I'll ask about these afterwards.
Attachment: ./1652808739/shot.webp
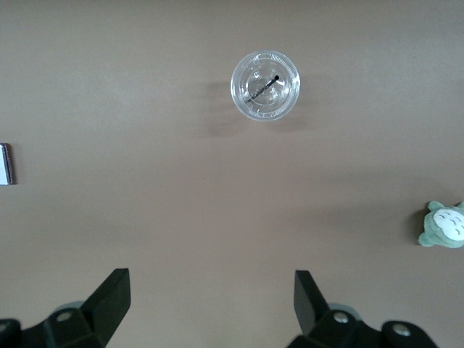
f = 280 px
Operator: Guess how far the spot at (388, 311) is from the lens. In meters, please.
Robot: Approx. 0.619 m.
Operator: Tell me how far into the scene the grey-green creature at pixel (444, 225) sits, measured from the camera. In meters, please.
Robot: Approx. 0.512 m.
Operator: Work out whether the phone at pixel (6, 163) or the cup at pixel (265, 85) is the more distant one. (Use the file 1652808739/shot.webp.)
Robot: The phone.
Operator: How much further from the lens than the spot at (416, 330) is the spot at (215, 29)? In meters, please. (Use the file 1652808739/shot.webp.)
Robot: Approx. 0.421 m.
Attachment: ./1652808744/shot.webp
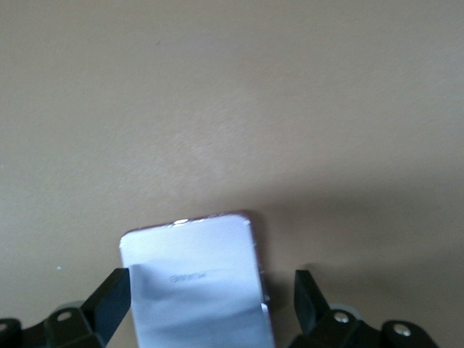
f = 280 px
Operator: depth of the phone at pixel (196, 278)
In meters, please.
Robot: Approx. 0.151 m.
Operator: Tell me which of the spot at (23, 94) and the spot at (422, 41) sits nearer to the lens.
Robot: The spot at (422, 41).
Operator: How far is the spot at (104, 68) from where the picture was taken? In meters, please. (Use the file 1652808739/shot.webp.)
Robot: Approx. 0.535 m.
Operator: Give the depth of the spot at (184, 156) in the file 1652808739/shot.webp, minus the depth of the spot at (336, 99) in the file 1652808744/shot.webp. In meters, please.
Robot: 0.407 m.
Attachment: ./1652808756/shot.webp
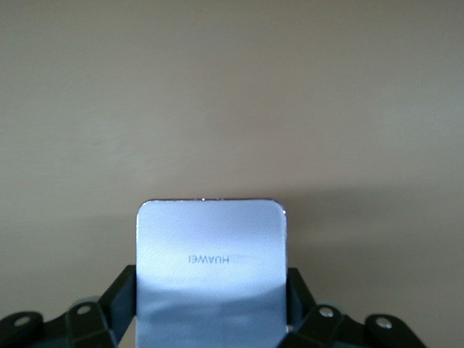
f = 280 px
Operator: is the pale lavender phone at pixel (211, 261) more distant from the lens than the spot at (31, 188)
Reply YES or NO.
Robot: NO.
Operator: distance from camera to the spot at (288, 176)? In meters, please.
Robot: Approx. 0.244 m.
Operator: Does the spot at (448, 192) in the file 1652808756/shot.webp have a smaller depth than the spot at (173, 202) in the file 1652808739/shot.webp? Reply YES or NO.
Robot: YES.
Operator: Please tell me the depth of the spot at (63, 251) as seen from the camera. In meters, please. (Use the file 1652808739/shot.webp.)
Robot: Approx. 0.615 m.
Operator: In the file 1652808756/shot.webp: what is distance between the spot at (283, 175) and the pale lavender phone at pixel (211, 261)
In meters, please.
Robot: Approx. 0.128 m.
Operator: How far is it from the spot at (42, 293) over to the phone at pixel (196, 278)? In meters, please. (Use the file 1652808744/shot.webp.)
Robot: Approx. 0.108 m.
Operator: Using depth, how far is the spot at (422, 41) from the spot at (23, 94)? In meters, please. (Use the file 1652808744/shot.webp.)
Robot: Approx. 0.245 m.
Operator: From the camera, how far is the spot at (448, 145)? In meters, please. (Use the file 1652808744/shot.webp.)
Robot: Approx. 0.150 m.
